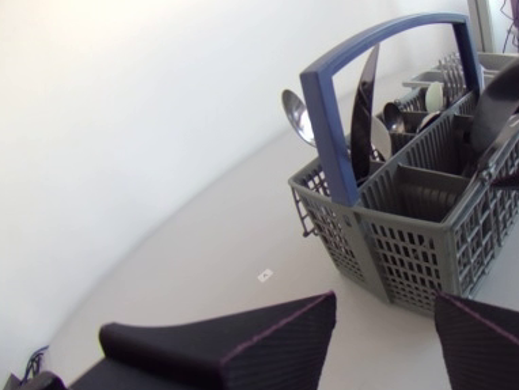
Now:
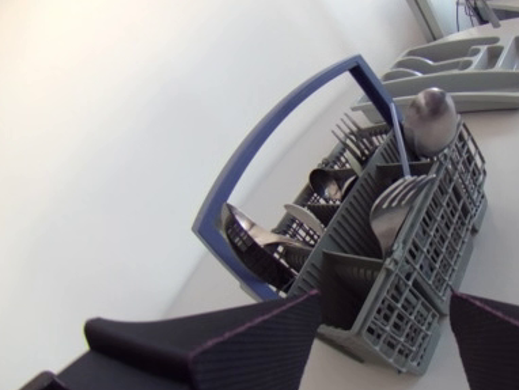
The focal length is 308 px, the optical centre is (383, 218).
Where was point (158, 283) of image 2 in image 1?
[153, 201]
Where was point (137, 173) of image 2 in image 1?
[171, 82]
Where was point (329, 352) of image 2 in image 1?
[351, 291]
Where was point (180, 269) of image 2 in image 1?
[180, 194]
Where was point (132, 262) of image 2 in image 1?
[134, 171]
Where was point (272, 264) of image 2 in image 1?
[367, 144]
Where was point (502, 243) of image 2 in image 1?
out of view
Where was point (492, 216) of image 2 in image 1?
out of view
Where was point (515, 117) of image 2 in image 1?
out of view
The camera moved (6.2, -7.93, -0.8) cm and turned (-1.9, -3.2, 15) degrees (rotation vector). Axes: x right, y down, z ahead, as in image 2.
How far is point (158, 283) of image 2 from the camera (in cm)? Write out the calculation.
Same point in image 1: (153, 201)
Lens distortion: too large to triangulate
Depth by eye ~ 55.7 cm
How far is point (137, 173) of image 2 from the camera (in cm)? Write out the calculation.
Same point in image 1: (171, 82)
Lens distortion: too large to triangulate
Depth by eye ~ 50.7 cm
